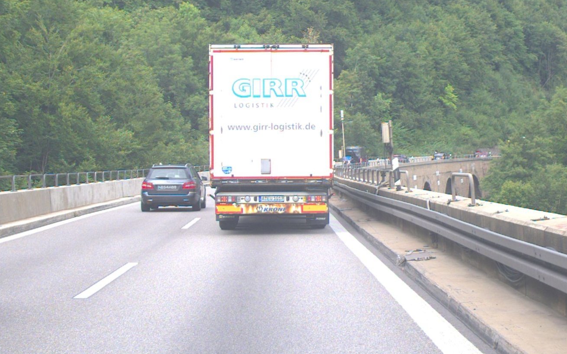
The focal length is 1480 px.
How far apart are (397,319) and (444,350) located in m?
2.54

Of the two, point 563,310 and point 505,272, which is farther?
point 505,272

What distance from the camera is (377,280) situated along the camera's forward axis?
1975 cm

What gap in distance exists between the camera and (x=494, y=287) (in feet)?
53.4

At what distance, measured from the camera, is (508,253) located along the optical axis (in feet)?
49.7

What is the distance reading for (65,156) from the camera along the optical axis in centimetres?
7731

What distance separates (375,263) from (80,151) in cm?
5290

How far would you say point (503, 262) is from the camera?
50.1ft

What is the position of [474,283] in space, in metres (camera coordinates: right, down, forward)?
(2.20, 1.23, 17.04)

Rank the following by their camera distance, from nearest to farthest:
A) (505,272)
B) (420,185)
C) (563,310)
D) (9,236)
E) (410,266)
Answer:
1. (563,310)
2. (505,272)
3. (410,266)
4. (420,185)
5. (9,236)

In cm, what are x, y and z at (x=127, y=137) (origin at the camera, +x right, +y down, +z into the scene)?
(-828, -206, 7862)

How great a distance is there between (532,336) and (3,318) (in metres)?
5.81

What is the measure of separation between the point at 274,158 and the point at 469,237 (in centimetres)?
1092

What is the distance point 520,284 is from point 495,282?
5.61ft

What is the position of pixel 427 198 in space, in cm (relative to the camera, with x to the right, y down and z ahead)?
(264, 39, 2711)

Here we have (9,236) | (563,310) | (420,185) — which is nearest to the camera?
(563,310)

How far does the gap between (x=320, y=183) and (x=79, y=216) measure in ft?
42.1

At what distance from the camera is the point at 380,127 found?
29.7 m

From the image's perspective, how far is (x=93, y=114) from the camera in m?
75.0

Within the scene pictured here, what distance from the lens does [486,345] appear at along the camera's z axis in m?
12.4

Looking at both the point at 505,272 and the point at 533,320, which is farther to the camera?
the point at 505,272

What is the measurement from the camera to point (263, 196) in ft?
109

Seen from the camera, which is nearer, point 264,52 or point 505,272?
point 505,272
